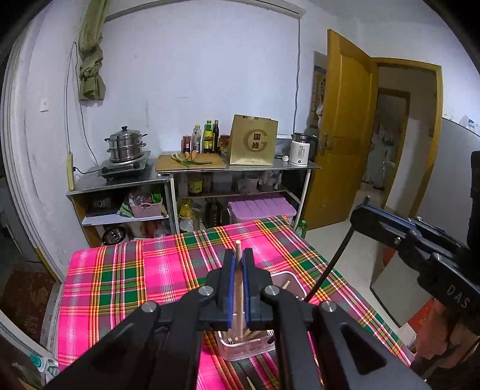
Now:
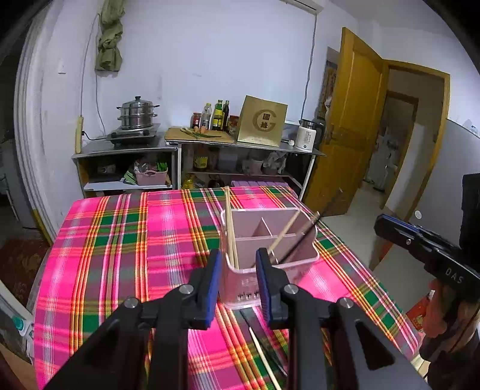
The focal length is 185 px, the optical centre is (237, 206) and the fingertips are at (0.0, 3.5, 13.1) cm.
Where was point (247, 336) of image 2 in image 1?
[245, 383]
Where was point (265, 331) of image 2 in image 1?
[261, 376]
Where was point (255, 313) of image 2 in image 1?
[252, 363]
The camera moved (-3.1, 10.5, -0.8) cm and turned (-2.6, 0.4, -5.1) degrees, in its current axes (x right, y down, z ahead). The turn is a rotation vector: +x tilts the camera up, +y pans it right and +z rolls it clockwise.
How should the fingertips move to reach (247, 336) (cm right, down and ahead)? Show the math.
Match in image 1: (245, 383)
Lens distortion: too large to triangulate
Depth by eye ≈ 23.9 cm
Right of the camera ≈ 1.6 cm
Down from the camera ≈ 20.7 cm
From the fingertips = (right, down, depth) − fingertips = (1.6, 20.7, 23.9) − (0.0, 3.5, 13.1) = (1.6, 17.2, 10.8) cm
Is that point where the fingertips would close? no
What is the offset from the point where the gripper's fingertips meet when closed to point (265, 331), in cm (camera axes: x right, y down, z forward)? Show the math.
Match in image 1: (261, 376)
Lens distortion: too large to triangulate
Depth by eye ≈ 25.0 cm
Right of the camera ≈ 4.7 cm
Down from the camera ≈ 20.5 cm
From the fingertips = (right, down, depth) − fingertips = (4.7, 20.5, 25.0) − (0.0, 3.5, 13.1) = (4.7, 17.0, 11.9) cm
Is that point where the fingertips would close? no
